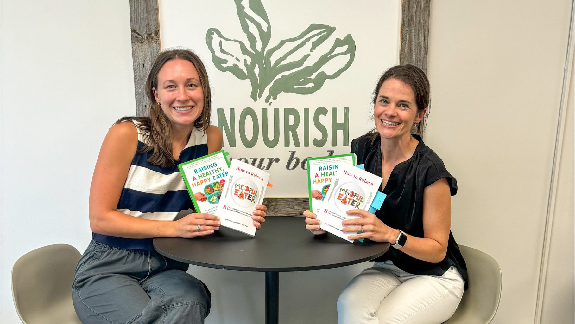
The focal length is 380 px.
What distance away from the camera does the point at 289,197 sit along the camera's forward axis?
2283 mm

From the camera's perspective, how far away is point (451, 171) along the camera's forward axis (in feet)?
7.73

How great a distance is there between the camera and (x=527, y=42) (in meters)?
2.27

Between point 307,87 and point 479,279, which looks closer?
point 479,279

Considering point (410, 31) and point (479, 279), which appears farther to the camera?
point (410, 31)

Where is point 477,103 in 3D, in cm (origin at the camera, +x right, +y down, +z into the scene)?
(114, -35, 228)

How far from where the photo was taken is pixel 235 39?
216 cm

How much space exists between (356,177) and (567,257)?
1791 millimetres

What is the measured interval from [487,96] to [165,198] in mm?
1920

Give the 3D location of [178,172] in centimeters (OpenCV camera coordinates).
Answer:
(-50, 5, 175)

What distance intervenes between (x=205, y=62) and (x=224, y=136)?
434 millimetres

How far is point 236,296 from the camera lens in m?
2.42

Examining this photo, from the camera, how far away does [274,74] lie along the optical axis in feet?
7.22

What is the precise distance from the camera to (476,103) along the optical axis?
2283 millimetres

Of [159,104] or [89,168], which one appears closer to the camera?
[159,104]

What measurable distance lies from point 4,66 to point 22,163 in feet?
1.86

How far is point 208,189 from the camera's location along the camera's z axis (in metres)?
1.69

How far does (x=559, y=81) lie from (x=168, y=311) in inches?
98.3

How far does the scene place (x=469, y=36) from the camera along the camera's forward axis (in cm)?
223

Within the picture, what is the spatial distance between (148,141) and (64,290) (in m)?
0.83

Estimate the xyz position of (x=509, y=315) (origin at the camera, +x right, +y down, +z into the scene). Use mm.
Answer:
(1463, 1011, 2510)
